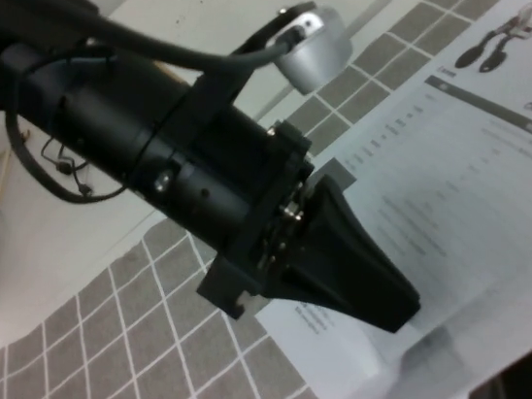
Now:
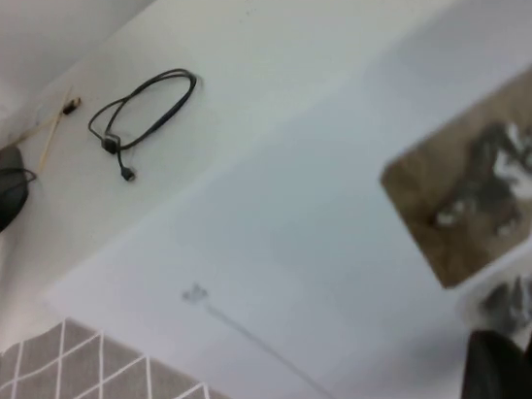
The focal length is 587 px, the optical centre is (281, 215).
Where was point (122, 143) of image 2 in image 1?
[76, 164]
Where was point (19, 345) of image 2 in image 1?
[4, 349]
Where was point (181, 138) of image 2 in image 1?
hidden
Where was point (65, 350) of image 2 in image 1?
[48, 345]
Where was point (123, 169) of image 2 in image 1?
[80, 185]
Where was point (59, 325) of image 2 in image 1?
[40, 326]
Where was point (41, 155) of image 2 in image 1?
out of view
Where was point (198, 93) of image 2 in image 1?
hidden
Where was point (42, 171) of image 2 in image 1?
[0, 201]
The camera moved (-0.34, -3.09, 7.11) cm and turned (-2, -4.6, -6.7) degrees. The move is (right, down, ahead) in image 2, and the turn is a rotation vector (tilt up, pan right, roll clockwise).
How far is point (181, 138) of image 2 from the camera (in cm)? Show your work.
In image 1: hidden, so can't triangulate
Depth ≈ 57.2 cm
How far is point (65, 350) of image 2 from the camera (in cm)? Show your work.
In image 1: (48, 345)
Lens distortion: small
Without the rotation = (48, 345) rotated by (2, 4.6, 6.7) degrees = (90, 296)
Shift in y = 296 − 350 = -54 px
Pixels from centre = 296 − 215 = 81 px
Depth = (focal length × move down − pixels from centre × move ahead) ÷ shift = (587 × (-3.09) − 81 × 7.11) ÷ (-54) = (-1813.83 − 575.91) ÷ (-54) = -2389.74 ÷ (-54) = 44.3 cm
